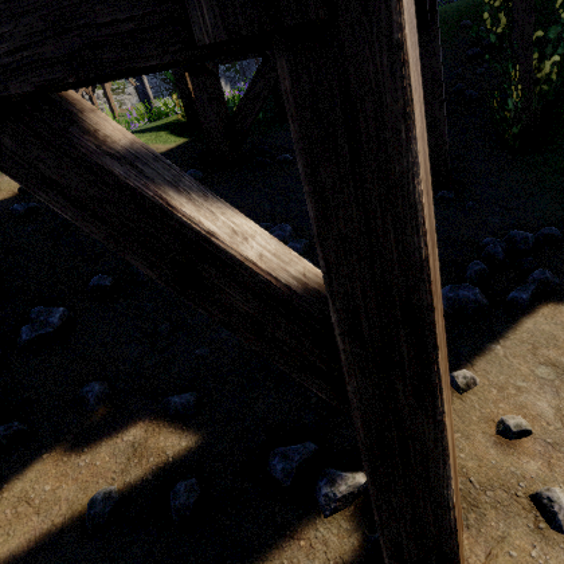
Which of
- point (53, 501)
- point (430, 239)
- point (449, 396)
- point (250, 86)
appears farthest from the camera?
point (250, 86)

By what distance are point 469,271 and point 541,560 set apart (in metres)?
2.29

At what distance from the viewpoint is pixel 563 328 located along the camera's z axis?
3.00m

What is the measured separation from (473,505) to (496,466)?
258 mm

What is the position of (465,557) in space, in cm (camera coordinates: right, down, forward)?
(81, 118, 195)

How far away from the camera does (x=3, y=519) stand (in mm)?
2488

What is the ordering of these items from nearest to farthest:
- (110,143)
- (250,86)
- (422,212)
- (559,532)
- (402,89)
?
(402,89), (422,212), (110,143), (559,532), (250,86)

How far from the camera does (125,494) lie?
2.52 meters

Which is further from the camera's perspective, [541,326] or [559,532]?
[541,326]

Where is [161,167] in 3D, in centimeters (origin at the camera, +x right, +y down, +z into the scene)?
(-40, -39, 145)

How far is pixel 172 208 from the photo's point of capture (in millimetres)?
1356

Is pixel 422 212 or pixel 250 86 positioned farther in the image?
pixel 250 86

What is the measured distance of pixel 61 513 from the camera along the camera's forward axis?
2476 mm

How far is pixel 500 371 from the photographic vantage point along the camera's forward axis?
2.78m

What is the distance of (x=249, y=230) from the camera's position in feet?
4.81

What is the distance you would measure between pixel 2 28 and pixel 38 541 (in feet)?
7.49

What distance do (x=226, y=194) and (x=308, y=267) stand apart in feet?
15.1

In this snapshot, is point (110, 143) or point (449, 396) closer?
point (110, 143)

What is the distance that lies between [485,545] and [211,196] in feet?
6.29

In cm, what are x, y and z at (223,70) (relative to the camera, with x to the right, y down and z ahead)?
(-528, -1924, 3755)

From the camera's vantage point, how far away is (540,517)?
2.01 metres

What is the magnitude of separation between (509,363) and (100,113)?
277cm

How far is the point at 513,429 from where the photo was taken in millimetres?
2340
